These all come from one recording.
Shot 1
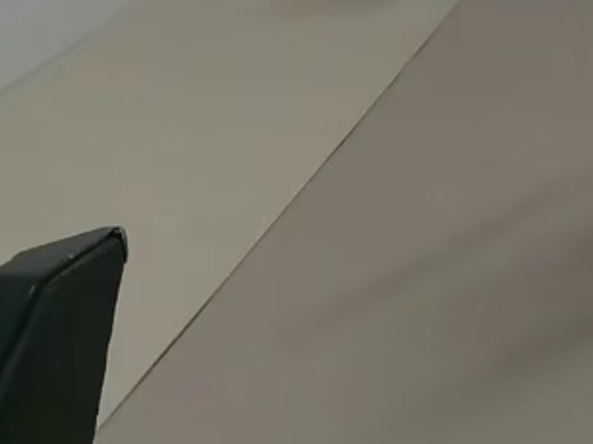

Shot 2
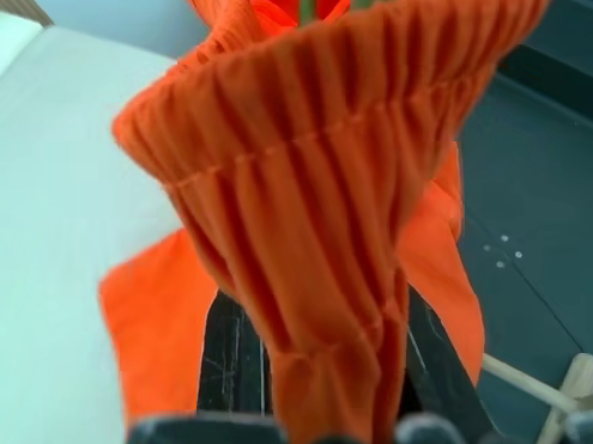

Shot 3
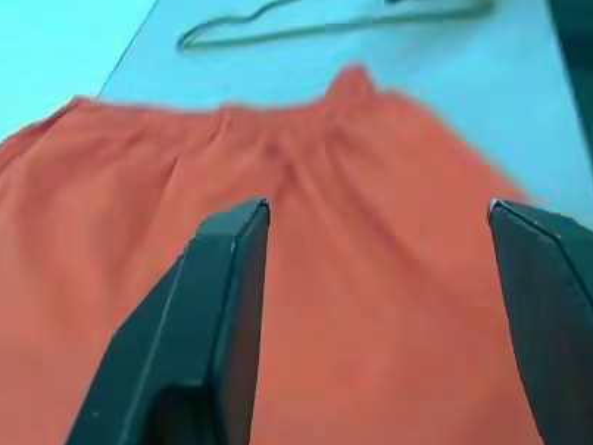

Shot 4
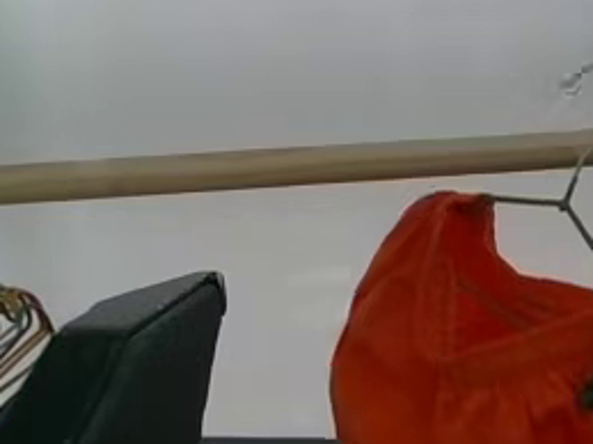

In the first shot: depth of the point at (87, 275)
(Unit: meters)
0.089 m.

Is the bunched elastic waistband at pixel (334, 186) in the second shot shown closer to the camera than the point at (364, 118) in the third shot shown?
Yes.

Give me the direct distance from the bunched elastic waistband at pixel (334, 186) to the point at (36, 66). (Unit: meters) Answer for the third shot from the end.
0.574 m.

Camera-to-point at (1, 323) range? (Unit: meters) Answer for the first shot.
0.072 m.

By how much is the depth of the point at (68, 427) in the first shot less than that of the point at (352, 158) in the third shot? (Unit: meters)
0.286 m.

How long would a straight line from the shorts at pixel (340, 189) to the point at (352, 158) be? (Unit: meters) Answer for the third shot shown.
0.028 m.

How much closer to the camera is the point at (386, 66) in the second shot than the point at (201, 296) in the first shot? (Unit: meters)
0.386 m.

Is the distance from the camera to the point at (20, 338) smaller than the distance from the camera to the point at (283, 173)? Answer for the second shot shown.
No.

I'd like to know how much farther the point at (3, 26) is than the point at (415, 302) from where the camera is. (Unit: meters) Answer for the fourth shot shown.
0.448 m.

